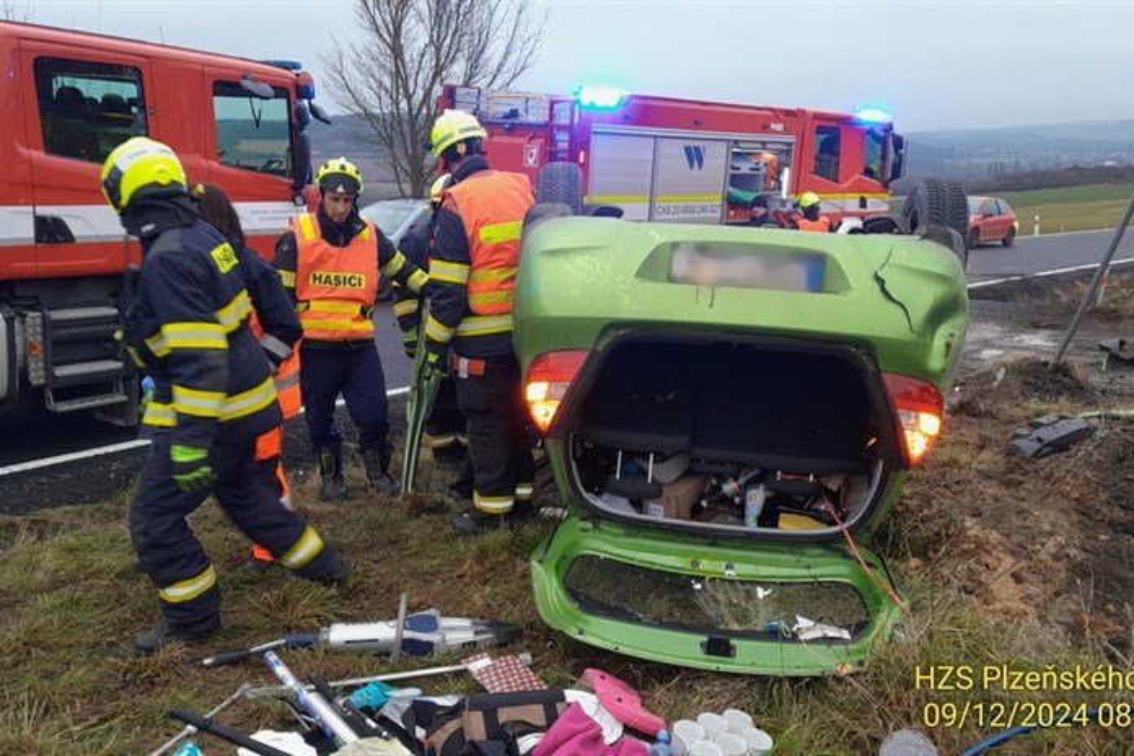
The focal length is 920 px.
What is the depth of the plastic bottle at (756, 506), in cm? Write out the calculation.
Edges: (759, 484), (748, 527)
Physical size ≈ 16.4 cm
Size in pixels = √((759 - 748)² + (527 - 484)²) = 44 px
Depth = focal length · physical size / size in pixels = 920 · 16.4 / 44 = 342.9 cm
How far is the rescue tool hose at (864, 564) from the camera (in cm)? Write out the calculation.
Edges: (830, 511), (907, 612)
Physical size ≈ 40.8 cm
Size in pixels = √((907 - 830)² + (612 - 511)²) = 127 px
Depth = focal length · physical size / size in pixels = 920 · 40.8 / 127 = 295.6 cm
